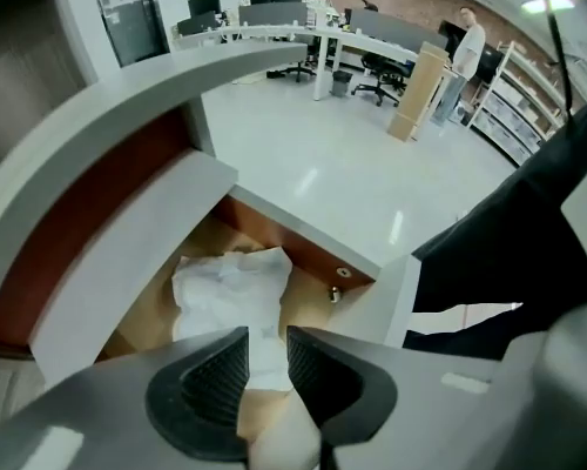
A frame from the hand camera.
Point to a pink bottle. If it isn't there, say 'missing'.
missing
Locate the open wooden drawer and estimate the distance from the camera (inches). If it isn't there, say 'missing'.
<142, 319>, 4.3 inches
